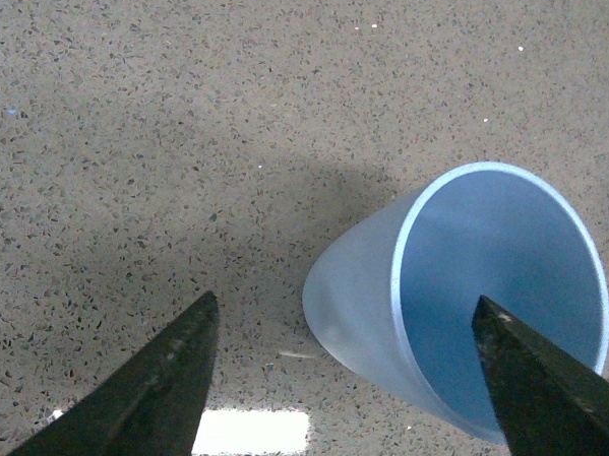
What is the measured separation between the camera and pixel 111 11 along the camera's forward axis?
194 millimetres

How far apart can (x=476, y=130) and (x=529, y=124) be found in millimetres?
52

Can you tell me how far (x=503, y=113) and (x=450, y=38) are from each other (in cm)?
6.3

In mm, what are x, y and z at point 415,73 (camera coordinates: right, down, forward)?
(70, -97, 256)

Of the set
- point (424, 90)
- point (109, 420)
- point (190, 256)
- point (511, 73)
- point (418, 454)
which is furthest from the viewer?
point (511, 73)

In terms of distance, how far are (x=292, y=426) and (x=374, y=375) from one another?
0.272ft

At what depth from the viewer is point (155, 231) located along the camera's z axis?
0.594ft

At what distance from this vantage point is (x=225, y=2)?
217mm

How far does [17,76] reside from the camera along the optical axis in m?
0.17

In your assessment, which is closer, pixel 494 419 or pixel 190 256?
pixel 494 419

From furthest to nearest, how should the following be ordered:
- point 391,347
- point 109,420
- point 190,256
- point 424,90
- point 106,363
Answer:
1. point 424,90
2. point 190,256
3. point 106,363
4. point 391,347
5. point 109,420

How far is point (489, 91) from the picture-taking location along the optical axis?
0.28 metres

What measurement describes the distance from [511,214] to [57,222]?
175 millimetres

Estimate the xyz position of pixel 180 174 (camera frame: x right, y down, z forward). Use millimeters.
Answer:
(-58, -25, 190)

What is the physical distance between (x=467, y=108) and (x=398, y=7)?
79 mm

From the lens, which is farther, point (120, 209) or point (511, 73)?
point (511, 73)

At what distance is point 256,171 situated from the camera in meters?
0.20

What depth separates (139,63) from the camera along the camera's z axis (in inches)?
7.64

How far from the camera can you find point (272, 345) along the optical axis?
0.623ft

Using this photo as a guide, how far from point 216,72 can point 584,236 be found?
176 millimetres

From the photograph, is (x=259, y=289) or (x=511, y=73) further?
(x=511, y=73)

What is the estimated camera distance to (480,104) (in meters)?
0.27

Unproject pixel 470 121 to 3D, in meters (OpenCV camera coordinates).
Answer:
(0.108, -0.070, 0.264)
